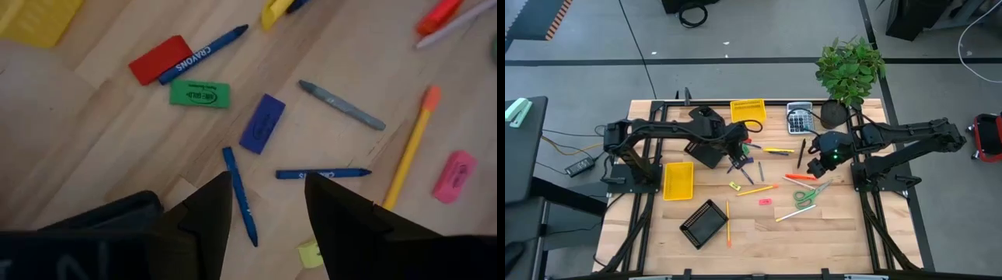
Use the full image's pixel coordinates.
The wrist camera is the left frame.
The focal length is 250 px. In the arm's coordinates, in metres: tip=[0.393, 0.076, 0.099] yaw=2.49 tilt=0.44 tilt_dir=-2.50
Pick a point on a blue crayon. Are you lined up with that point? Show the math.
Blue crayon: pixel (242, 196)
Where the gripper would land: (247, 174)
Gap right in the picture ≈ -0.004 m
Gap up in the picture ≈ -0.019 m
Picture right, in the arm's axes = (cos(yaw), sin(yaw)) = (cos(2.49), sin(2.49)) = (-0.795, 0.606)
Picture up, in the arm's axes = (-sin(yaw), cos(yaw)) = (-0.606, -0.795)
Move = gap right × picture right + gap up × picture up = -0.004 × (-0.795, 0.606) + (-0.019) × (-0.606, -0.795) = (0.015, 0.013) m
New position = tip + move = (0.393, 0.076) + (0.015, 0.013) = (0.408, 0.089) m
Distance to move = √(0.015² + 0.013²) = 0.01985 m
Lined up (within 0.02 m)? 0.01985 < 0.02, so yes
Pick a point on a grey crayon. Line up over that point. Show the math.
Grey crayon: pixel (341, 105)
Where the gripper would land: (247, 174)
Gap right in the picture ≈ 0.084 m
Gap up in the picture ≈ 0.059 m
Picture right, in the arm's axes = (cos(yaw), sin(yaw)) = (cos(2.49), sin(2.49)) = (-0.795, 0.606)
Picture up, in the arm's axes = (-sin(yaw), cos(yaw)) = (-0.606, -0.795)
Move = gap right × picture right + gap up × picture up = 0.084 × (-0.795, 0.606) + 0.059 × (-0.606, -0.795) = (-0.103, 0.004) m
New position = tip + move = (0.393, 0.076) + (-0.103, 0.004) = (0.290, 0.080) m
Distance to move = √((-0.103)² + 0.004²) = 0.103 m
Lined up to begin with (within 0.02 m)? 0.103 ≥ 0.02, so no
